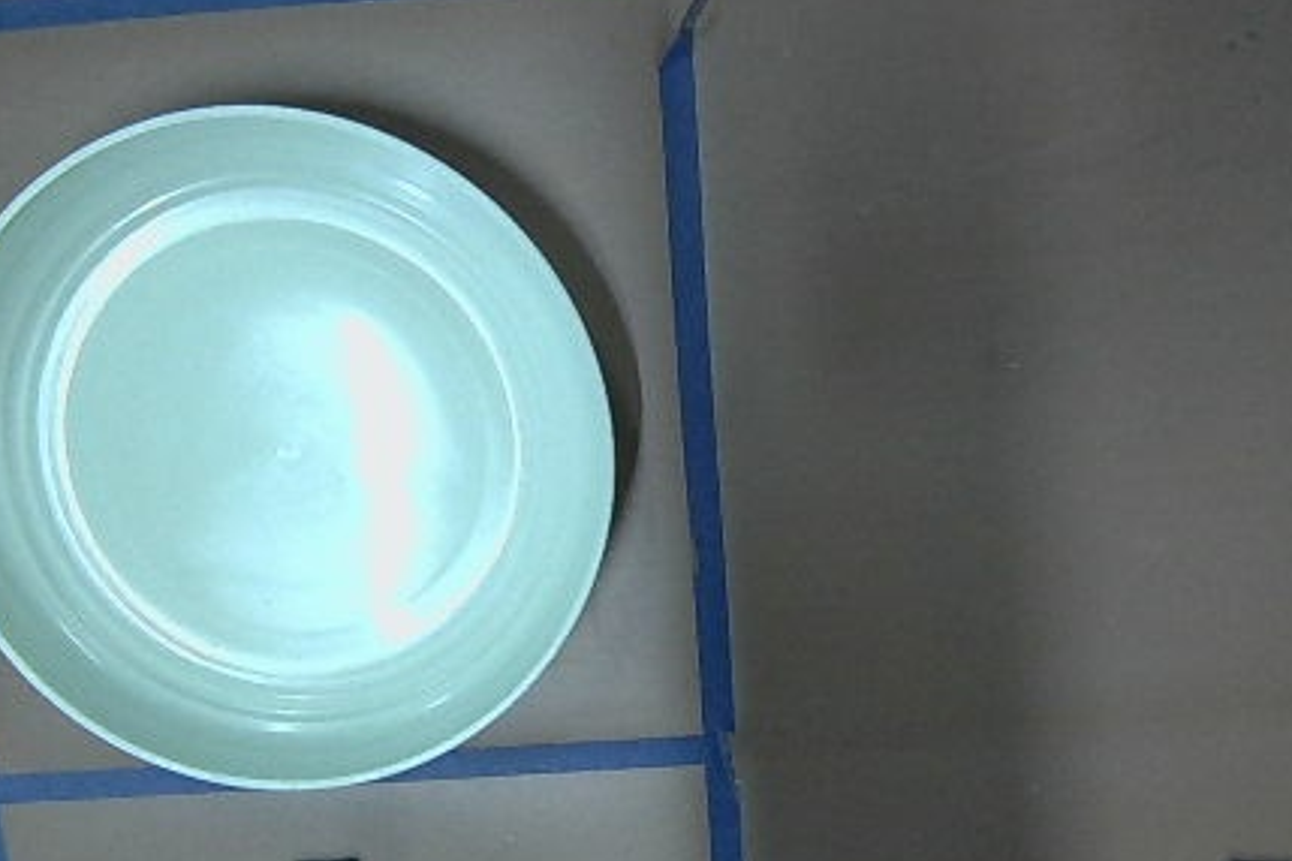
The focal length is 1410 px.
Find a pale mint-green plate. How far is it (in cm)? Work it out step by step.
Location: (266, 425)
Opposite edges: (266, 109), (266, 787)
Size in pixels = 787 − 109 = 678 px
Real size ≈ 19.9 cm
Depth = focal length × real size / size in pixels = 1410 × 19.9 / 678 = 41.4 cm
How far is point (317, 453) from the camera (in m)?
0.422
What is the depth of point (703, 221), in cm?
40.9
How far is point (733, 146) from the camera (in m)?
0.404
